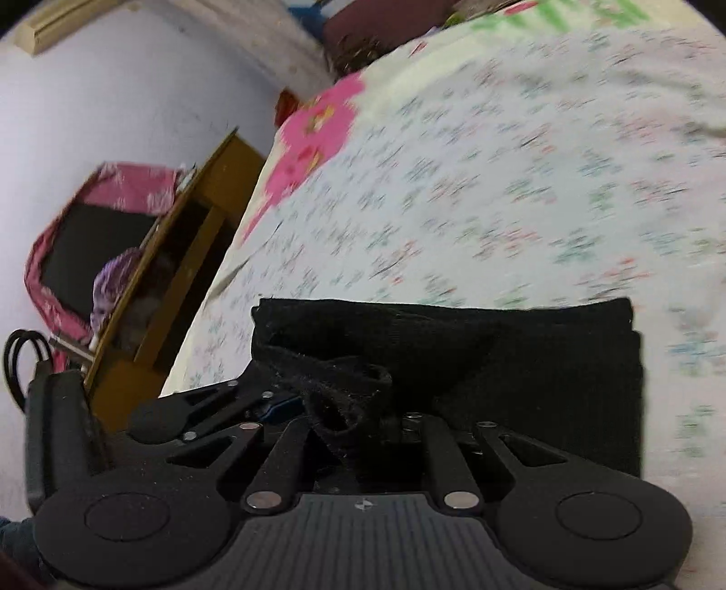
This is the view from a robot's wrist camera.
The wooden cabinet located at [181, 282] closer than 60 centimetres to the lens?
Nope
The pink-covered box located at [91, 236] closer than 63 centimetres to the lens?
Nope
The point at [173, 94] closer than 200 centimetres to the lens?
Yep
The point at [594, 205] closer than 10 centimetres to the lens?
Nope
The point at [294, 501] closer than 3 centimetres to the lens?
Nope
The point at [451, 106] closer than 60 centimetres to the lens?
Yep
